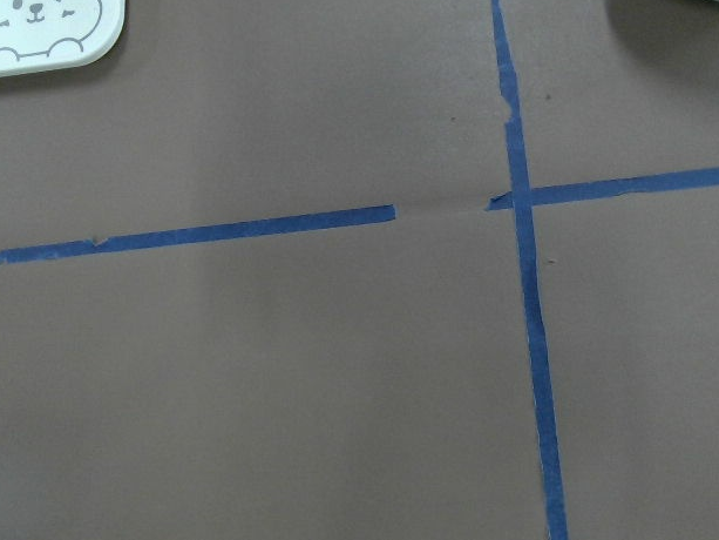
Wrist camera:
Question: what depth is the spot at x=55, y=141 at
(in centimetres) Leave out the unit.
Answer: 37

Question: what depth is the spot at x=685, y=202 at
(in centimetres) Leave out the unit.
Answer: 29

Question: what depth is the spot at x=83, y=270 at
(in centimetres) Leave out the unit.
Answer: 35

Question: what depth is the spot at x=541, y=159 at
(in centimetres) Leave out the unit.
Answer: 31

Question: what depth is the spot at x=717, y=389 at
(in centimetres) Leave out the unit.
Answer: 28

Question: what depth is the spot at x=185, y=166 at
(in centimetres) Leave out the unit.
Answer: 35

